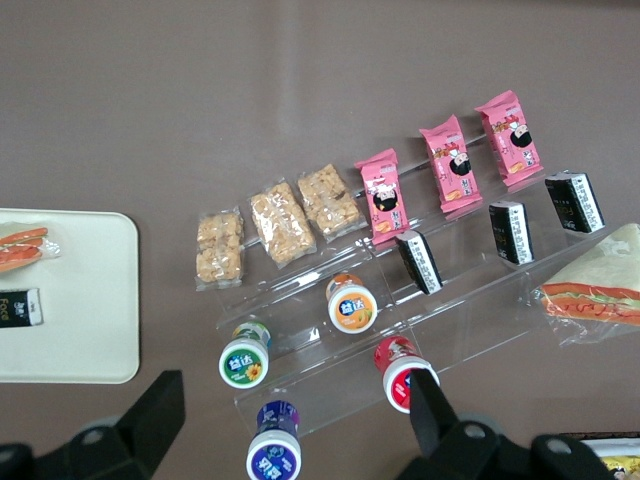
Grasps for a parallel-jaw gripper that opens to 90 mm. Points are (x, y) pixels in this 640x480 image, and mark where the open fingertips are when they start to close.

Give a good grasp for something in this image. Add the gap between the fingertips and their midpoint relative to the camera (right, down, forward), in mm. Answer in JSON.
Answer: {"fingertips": [[191, 250], [250, 248]], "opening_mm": 85, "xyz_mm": [-152, 13, 566]}

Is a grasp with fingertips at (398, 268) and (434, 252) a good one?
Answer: Yes

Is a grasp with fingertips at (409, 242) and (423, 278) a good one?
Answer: No

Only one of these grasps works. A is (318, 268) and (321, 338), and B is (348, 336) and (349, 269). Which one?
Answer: B

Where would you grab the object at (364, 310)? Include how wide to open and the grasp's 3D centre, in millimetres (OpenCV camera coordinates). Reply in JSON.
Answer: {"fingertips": [[321, 315], [378, 290]], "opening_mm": 75, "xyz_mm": [31, 76, 468]}

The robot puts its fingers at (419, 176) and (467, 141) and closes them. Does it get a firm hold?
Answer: Yes

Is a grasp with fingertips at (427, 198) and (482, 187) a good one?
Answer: Yes

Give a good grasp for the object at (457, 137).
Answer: [[417, 181], [476, 166]]

